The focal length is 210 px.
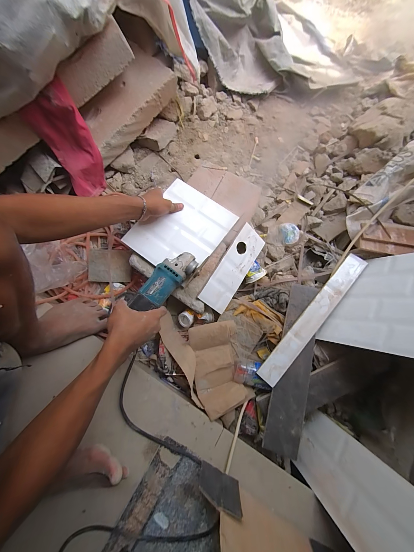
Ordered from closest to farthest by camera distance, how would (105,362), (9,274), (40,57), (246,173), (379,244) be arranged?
(9,274) → (105,362) → (40,57) → (379,244) → (246,173)

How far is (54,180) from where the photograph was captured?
2.045ft

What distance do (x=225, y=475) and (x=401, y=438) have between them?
0.348 meters

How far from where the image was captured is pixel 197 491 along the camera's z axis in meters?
0.428

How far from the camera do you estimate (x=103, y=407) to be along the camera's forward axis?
19.06 inches

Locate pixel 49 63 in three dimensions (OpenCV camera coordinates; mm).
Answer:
(-310, -419, 407)

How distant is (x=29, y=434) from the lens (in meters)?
0.306

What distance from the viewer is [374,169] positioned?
2.033ft

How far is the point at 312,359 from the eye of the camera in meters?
0.513

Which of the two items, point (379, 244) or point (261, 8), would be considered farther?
point (261, 8)

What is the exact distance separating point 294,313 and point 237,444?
1.079 feet

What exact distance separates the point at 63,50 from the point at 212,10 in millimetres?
599

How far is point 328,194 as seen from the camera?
0.669m

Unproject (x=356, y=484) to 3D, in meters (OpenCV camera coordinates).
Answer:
(0.264, 0.368, 0.365)

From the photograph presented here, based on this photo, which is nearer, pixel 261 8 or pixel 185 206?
pixel 185 206

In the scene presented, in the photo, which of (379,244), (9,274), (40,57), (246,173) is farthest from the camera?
(246,173)

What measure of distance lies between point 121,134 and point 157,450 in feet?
2.698

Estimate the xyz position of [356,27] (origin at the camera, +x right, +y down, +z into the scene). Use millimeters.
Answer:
(854, -1416, 1176)

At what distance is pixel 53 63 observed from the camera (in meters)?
0.410

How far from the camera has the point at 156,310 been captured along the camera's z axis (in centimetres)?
45.4

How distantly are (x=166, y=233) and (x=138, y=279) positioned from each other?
6.81 inches

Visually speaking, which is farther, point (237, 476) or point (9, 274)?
point (237, 476)

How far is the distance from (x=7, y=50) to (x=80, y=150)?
0.218m
